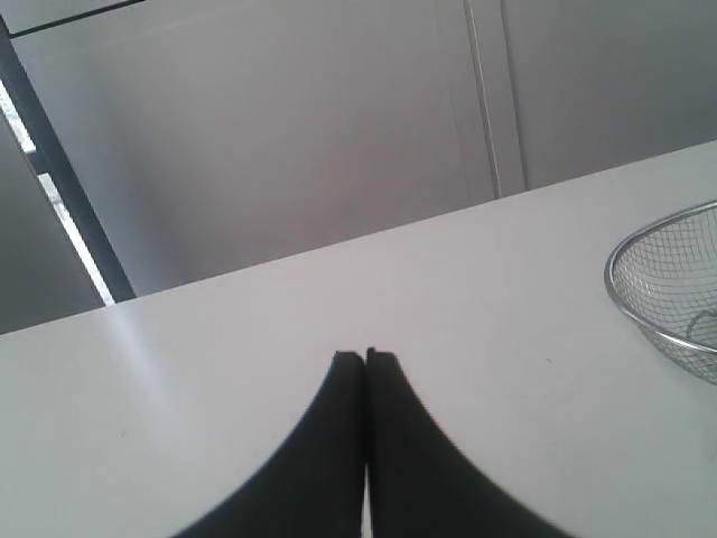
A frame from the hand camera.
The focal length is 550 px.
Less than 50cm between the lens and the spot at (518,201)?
no
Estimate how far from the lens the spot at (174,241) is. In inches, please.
37.9
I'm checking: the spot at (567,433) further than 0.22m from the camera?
yes
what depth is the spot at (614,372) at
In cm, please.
39.2
